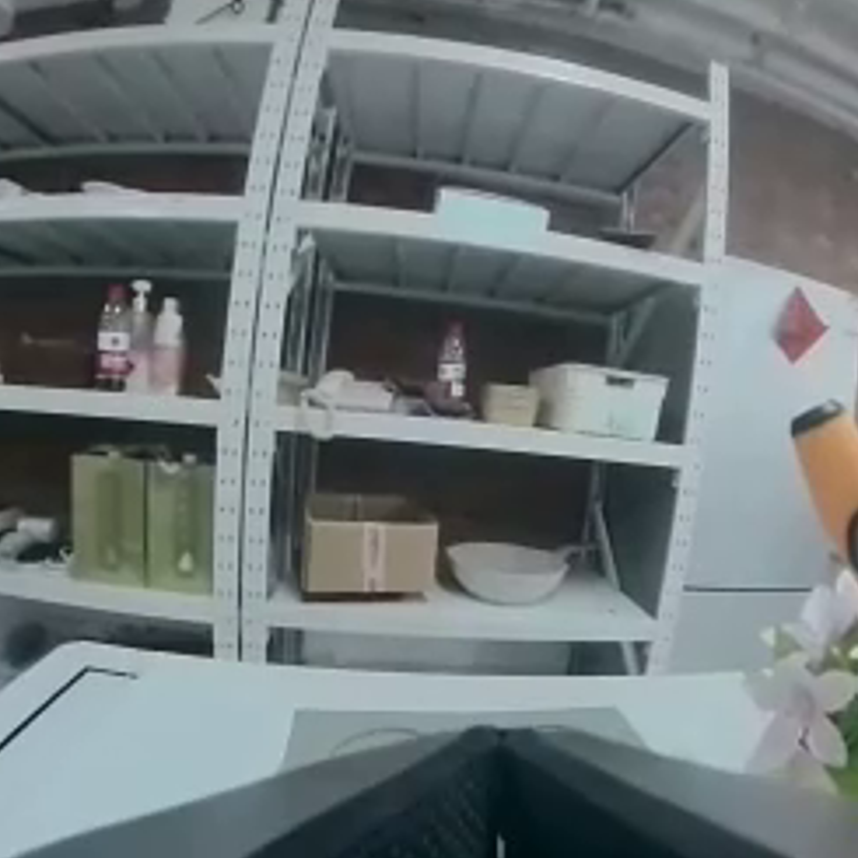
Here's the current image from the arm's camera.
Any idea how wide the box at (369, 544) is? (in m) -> 0.275 m
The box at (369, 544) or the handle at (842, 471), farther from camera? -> The box
